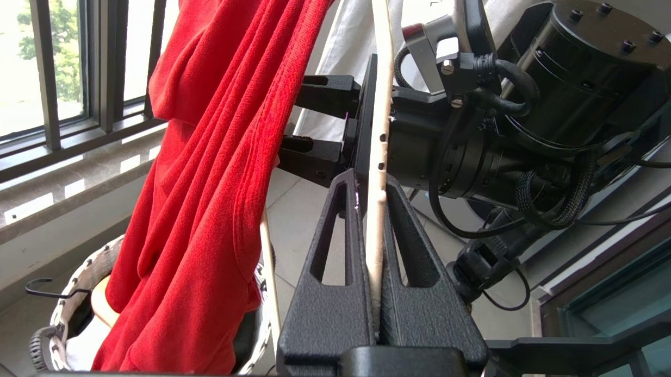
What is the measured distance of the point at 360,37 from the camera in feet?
4.107

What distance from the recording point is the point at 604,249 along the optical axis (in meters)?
1.498

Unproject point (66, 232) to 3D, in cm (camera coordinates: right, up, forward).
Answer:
(-67.8, -11.2, 87.1)

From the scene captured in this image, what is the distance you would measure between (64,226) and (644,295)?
2.016m

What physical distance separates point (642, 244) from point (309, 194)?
1.388 metres

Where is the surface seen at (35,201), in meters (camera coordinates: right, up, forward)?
(-0.681, -0.029, 0.786)

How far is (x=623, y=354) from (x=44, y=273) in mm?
1152

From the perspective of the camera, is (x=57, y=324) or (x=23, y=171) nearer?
(x=57, y=324)

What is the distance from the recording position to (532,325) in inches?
62.22

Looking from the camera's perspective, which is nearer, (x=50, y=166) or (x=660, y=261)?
(x=50, y=166)

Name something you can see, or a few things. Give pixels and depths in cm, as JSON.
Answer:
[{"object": "laundry basket", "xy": [60, 315], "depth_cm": 58.0}]

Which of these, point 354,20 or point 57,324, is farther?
point 354,20

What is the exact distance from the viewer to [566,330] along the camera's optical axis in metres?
1.513

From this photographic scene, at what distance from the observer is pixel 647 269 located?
4.596 feet

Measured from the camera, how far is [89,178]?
2.940 feet

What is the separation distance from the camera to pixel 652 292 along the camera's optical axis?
1.382 metres

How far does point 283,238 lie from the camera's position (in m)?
1.393

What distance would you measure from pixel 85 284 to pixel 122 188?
0.394 m
